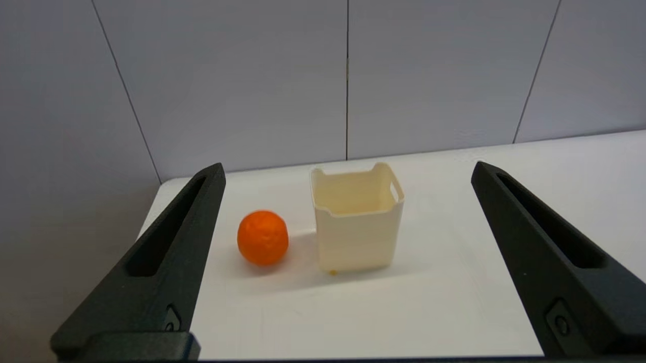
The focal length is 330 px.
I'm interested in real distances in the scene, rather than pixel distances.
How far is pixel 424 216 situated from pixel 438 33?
13.33 inches

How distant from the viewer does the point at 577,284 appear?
0.069 metres

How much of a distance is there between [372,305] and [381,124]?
0.396 meters

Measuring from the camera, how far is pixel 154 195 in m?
0.707

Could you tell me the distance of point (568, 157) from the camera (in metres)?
0.705

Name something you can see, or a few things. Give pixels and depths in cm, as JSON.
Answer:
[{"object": "orange", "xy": [262, 238], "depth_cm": 45.2}]

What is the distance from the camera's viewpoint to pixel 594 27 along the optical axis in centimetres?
63.4

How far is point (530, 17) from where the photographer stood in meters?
0.606

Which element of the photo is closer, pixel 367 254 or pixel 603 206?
pixel 367 254

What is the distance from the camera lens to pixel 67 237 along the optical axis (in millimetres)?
735

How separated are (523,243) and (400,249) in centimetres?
42.9

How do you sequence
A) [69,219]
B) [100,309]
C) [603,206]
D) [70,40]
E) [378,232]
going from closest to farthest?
[100,309] < [378,232] < [70,40] < [603,206] < [69,219]

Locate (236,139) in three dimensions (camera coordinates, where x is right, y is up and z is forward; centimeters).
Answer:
(-17.4, 8.5, 66.7)

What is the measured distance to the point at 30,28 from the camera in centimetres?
51.0

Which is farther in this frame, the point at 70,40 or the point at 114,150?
the point at 114,150

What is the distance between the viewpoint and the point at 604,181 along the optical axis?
628 millimetres

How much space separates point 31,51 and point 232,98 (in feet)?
1.014

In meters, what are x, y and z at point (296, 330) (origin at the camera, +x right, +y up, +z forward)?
(-0.033, -0.184, 0.400)
